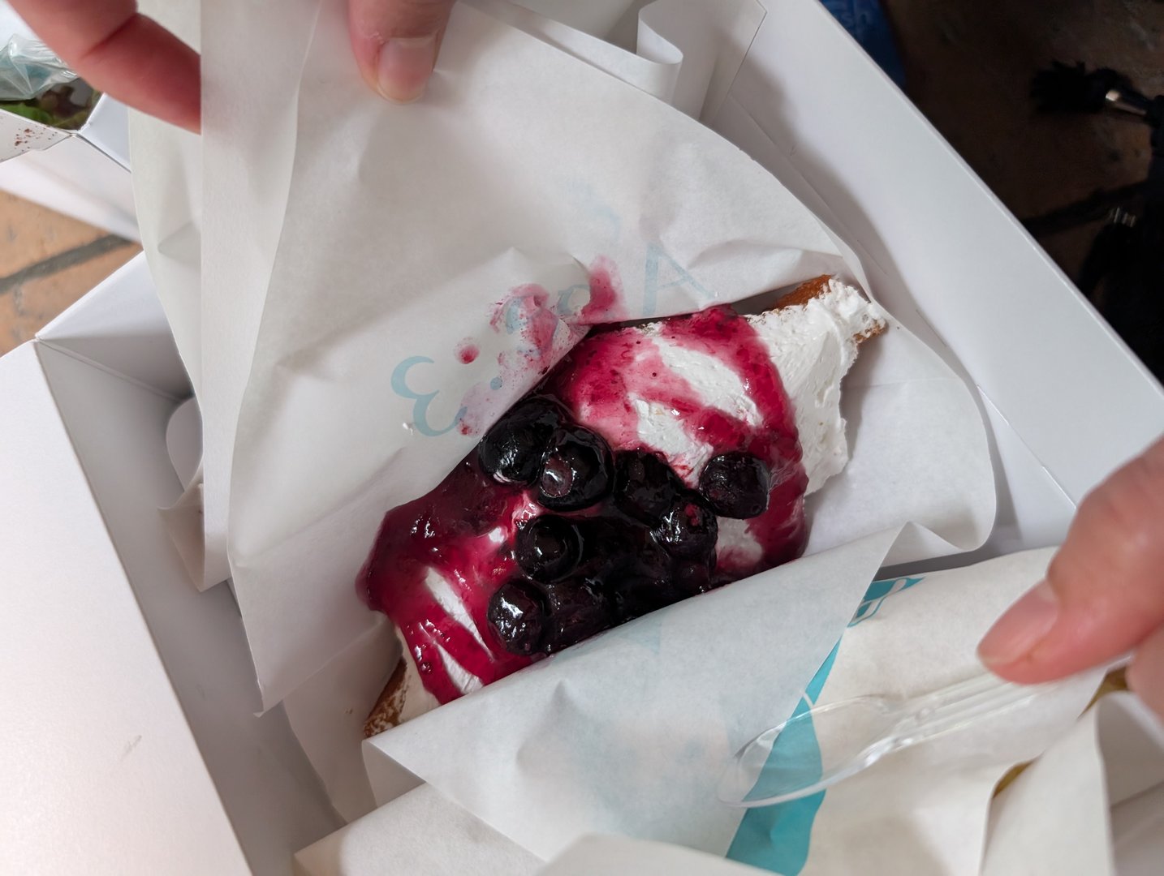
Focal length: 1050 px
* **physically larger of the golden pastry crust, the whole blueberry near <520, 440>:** The golden pastry crust.
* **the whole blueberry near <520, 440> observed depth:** 191 mm.
